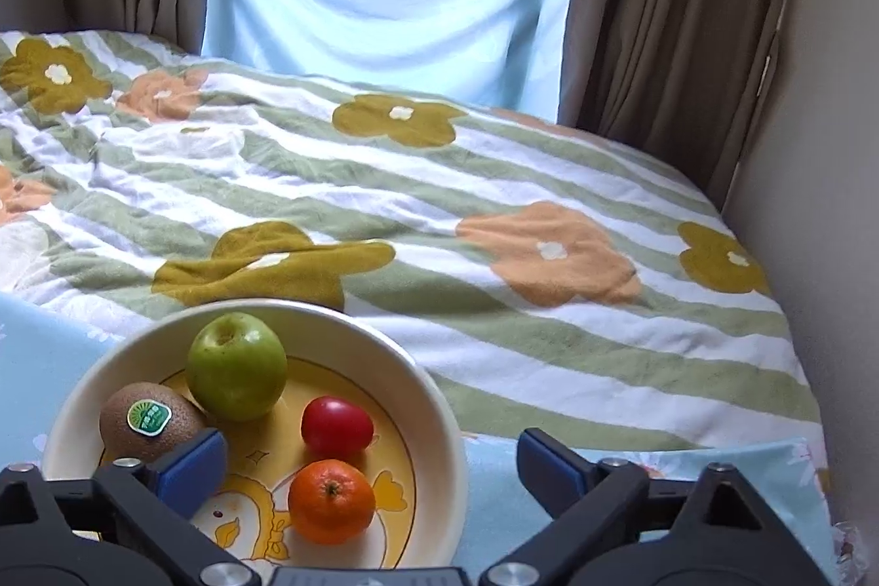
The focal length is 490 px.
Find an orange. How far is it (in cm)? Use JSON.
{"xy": [329, 501], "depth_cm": 19.5}
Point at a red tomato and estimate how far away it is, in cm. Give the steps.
Position in the image: (335, 425)
Edge pixels: (300, 424), (373, 433)
Size in pixels = √((373 - 300)² + (433 - 424)²) = 74 px
Real size ≈ 3.5 cm
Distance from the camera = focal length · real size / size in pixels = 490 · 3.5 / 74 = 23.2 cm
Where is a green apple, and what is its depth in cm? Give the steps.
Position in the image: (236, 367)
Edge pixels: (203, 409), (271, 328)
Size in pixels = √((271 - 203)² + (409 - 328)²) = 106 px
Real size ≈ 5.2 cm
Distance from the camera = focal length · real size / size in pixels = 490 · 5.2 / 106 = 24.0 cm
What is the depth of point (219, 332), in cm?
23.4
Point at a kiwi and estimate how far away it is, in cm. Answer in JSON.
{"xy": [150, 422], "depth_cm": 20.3}
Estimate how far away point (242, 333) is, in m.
0.232
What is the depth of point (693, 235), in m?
0.782
